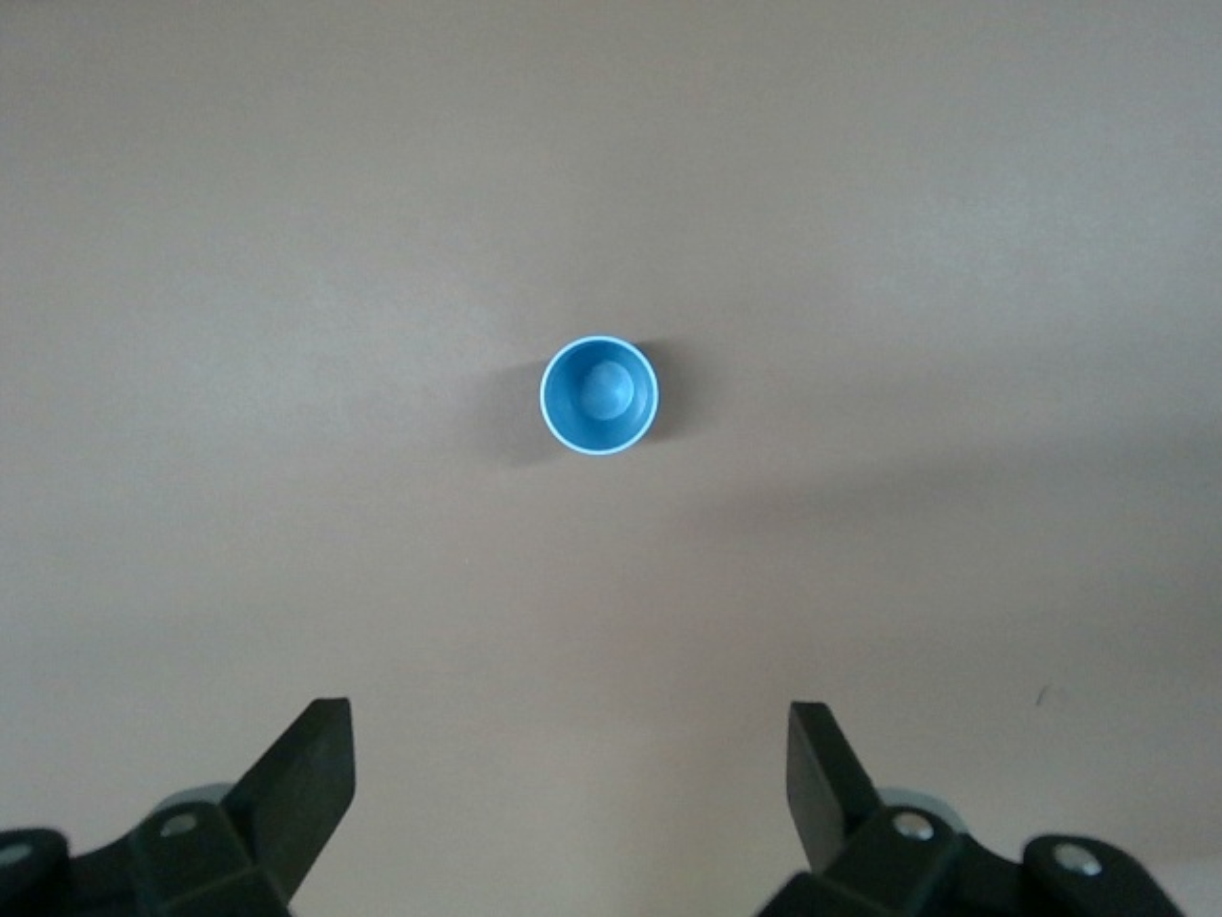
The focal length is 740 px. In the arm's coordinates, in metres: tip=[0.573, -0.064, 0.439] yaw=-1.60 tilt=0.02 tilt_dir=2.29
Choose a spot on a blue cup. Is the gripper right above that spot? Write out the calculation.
Blue cup: at (600, 383)
Spot straight below the gripper: (611, 490)
Error right in the picture ≈ -0.007 m
Error up in the picture ≈ 0.086 m
Picture right, in the arm's axes = (cos(yaw), sin(yaw)) = (cos(-1.60), sin(-1.60)) = (-0.029, -1.000)
Picture up, in the arm's axes = (-sin(yaw), cos(yaw)) = (1.000, -0.029)
Move = error right × picture right + error up × picture up = -0.007 × (-0.029, -1.000) + 0.086 × (1.000, -0.029) = (0.086, 0.005) m
New position = tip + move = (0.573, -0.064) + (0.086, 0.005) = (0.659, -0.059) m
Distance to move = √(0.086² + 0.005²) = 0.086 m
Lined up (within 0.02 m)? 0.086 ≥ 0.02, so no
